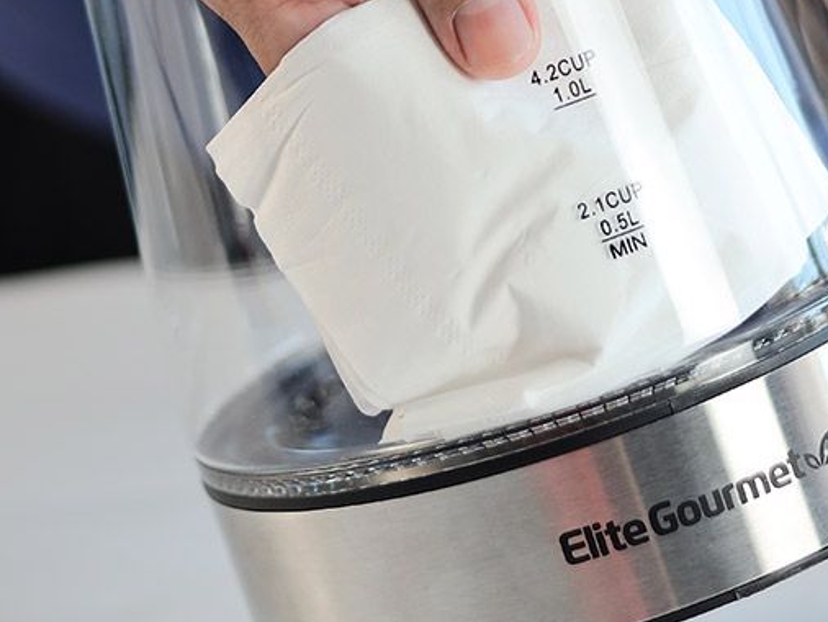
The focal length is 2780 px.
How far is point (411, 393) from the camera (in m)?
0.544
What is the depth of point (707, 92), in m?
0.556
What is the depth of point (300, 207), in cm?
54.0
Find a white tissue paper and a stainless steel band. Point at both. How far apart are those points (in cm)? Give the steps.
White tissue paper: at (527, 189), depth ≈ 53.0 cm
Stainless steel band: at (624, 514), depth ≈ 54.6 cm
Offset across the image ≈ 6.8 cm
Depth offset = 54.6 − 53.0 = 1.6 cm
Distance = √(offset across the image² + depth offset²) = √(6.8² + 1.6²) = 7.0 cm
